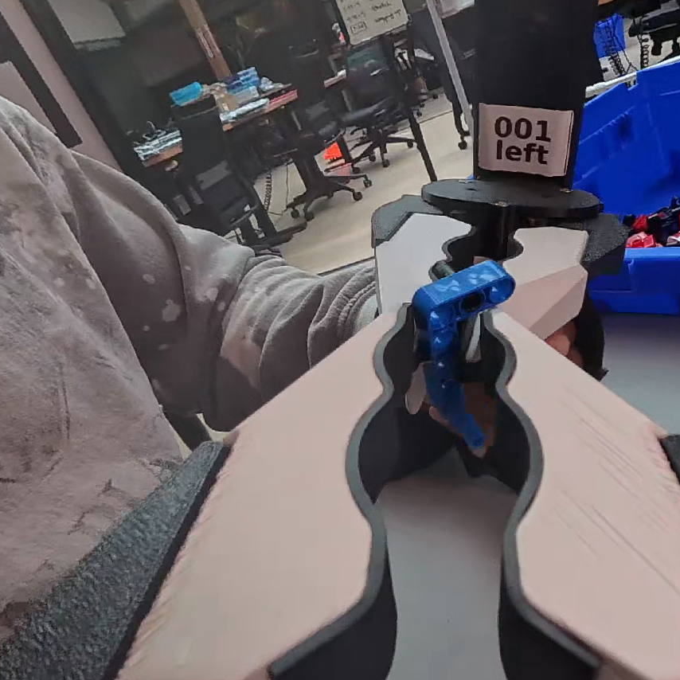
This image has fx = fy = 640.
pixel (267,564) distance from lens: 7.7 centimetres.
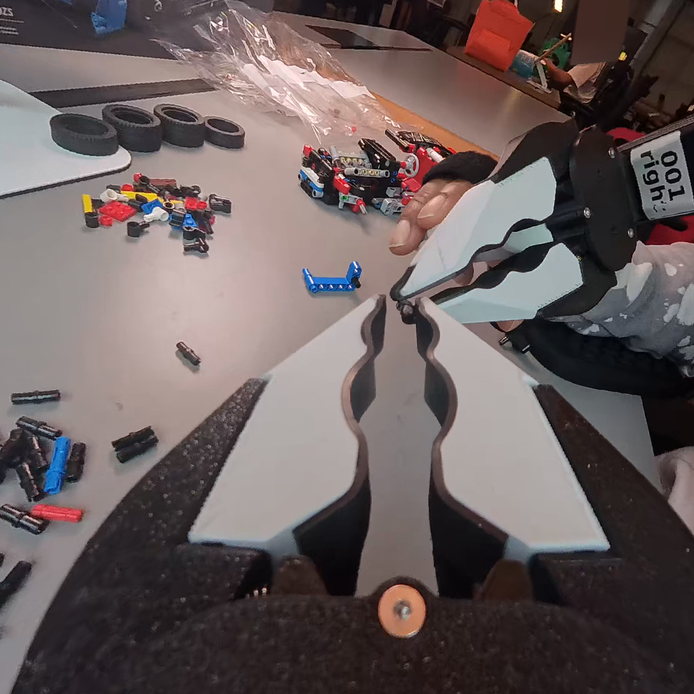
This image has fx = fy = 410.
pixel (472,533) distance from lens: 6.7 centimetres.
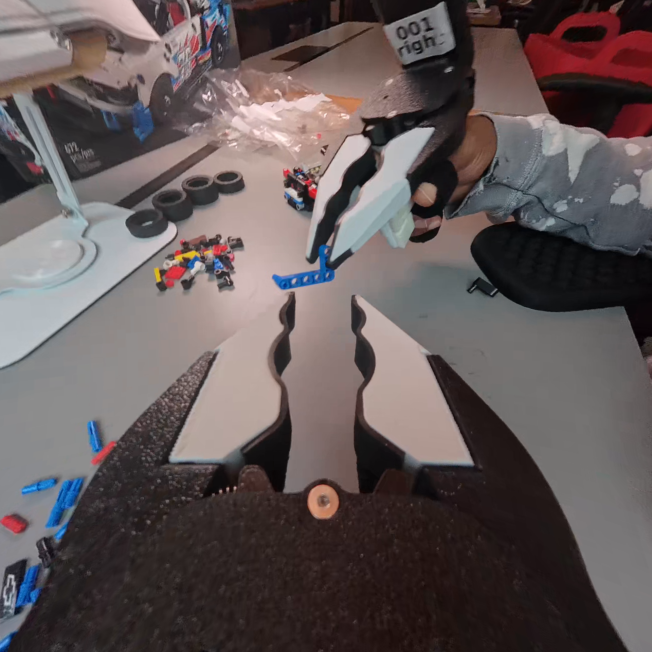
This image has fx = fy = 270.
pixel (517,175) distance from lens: 22.8 centimetres.
